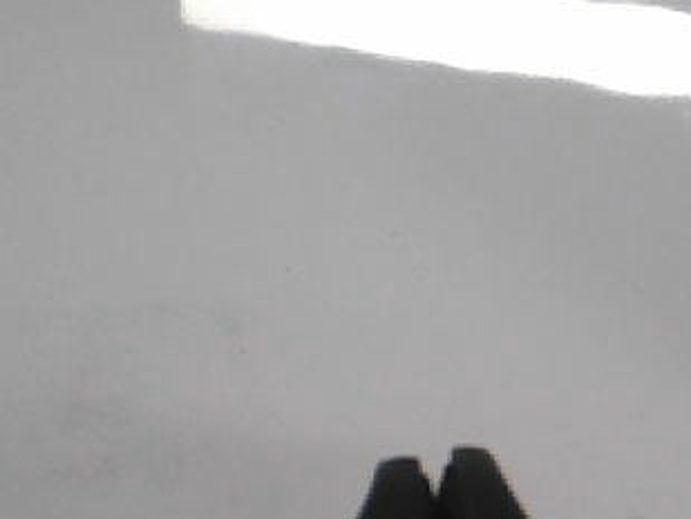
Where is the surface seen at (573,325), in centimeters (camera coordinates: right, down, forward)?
(5.4, 1.6, 25.7)

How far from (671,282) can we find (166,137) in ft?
0.419

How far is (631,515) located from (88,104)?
16.1 cm

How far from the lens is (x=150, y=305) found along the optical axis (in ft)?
0.849

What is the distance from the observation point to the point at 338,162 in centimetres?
26.9

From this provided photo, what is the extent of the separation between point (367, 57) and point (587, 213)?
68 mm

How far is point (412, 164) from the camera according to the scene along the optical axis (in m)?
0.269

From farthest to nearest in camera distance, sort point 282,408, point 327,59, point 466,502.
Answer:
point 327,59, point 282,408, point 466,502

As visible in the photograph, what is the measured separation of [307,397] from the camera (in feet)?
0.829

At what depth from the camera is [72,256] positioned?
0.262 metres

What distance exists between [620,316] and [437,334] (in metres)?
0.044

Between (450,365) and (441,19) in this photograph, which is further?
(441,19)

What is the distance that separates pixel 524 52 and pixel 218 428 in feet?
0.394

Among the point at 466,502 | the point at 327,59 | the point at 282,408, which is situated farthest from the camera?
the point at 327,59

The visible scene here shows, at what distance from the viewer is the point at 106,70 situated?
27.5cm

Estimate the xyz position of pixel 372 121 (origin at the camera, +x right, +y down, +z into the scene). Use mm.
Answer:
(7, -34, 272)

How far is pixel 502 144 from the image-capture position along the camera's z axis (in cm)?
27.0

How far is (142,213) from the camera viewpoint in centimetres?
26.5

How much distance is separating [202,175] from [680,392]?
0.410 ft

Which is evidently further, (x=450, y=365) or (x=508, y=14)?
(x=508, y=14)

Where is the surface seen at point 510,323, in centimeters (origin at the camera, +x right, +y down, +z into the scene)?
(3.9, 1.5, 25.7)

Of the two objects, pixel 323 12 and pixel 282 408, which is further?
pixel 323 12

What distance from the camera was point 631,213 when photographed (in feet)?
0.867
